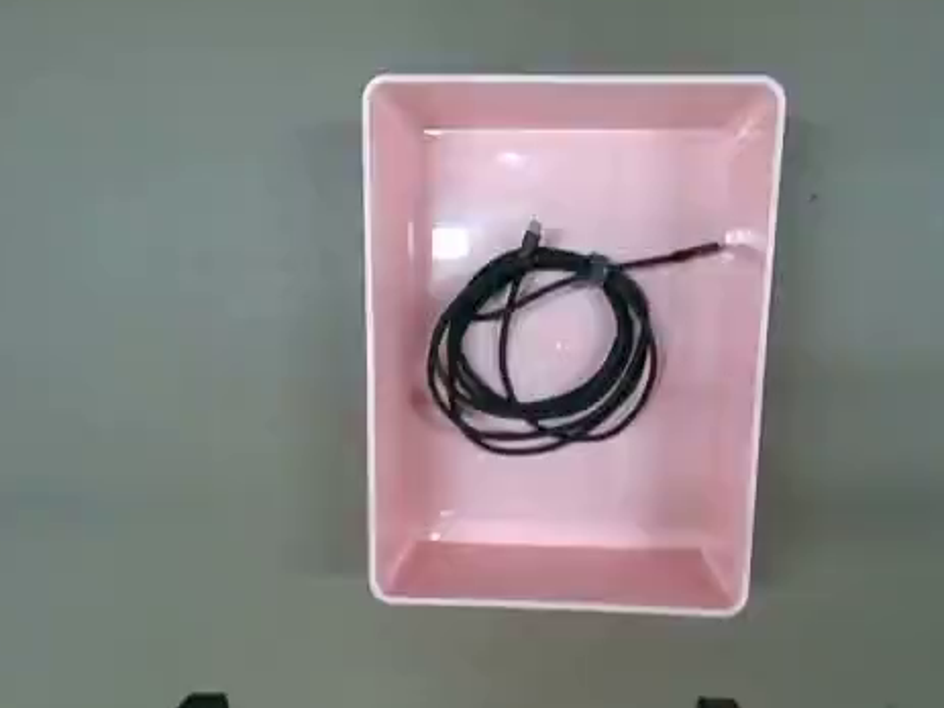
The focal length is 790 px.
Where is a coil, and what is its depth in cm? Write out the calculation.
Pixel: (545, 339)
Opposite edges: (471, 280), (657, 373)
Span in pixels = sqrt((657 - 471)**2 + (373 - 280)**2) = 208 px
Real span ~ 14.9 cm
Distance = focal length * real span / span in pixels = 790 * 14.9 / 208 = 56.6 cm
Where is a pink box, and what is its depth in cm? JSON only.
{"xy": [557, 570], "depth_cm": 56.6}
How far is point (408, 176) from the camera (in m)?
0.530
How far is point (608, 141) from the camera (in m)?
0.547
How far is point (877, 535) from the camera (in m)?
0.590
